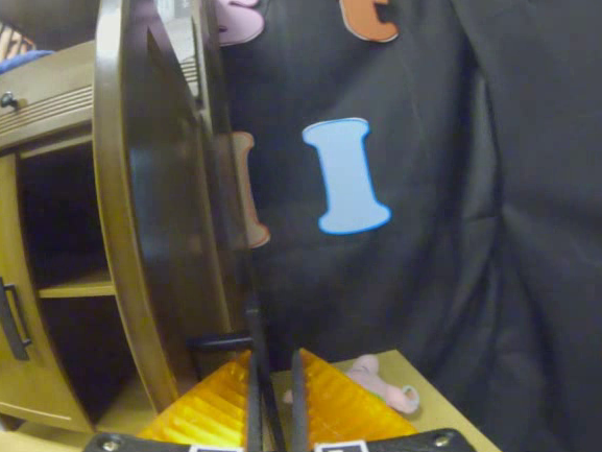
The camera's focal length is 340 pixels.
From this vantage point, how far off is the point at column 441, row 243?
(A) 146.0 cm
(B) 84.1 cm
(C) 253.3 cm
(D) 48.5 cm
B
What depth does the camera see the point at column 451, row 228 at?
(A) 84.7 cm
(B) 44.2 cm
A
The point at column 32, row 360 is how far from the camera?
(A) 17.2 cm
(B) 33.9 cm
B
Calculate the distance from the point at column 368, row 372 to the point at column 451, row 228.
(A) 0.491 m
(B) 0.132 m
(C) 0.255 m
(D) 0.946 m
A
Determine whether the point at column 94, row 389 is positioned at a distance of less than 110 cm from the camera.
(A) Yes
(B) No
A
